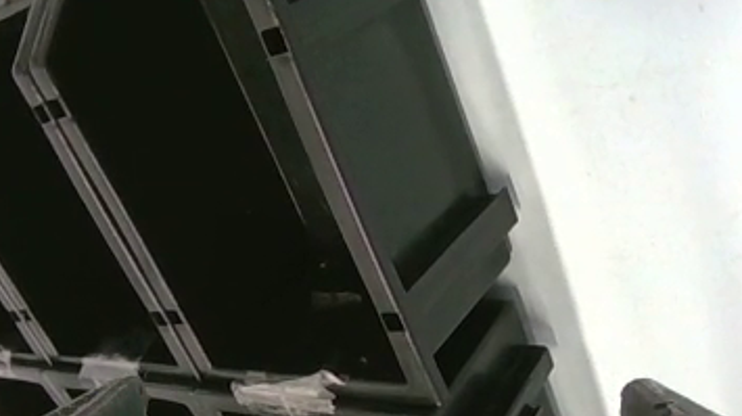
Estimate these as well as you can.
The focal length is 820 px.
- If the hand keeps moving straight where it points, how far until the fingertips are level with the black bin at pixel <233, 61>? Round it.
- 20 cm.
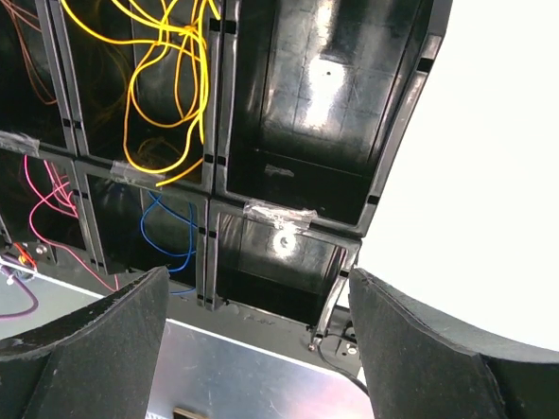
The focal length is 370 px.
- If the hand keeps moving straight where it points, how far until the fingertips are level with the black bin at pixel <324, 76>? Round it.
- 19 cm.
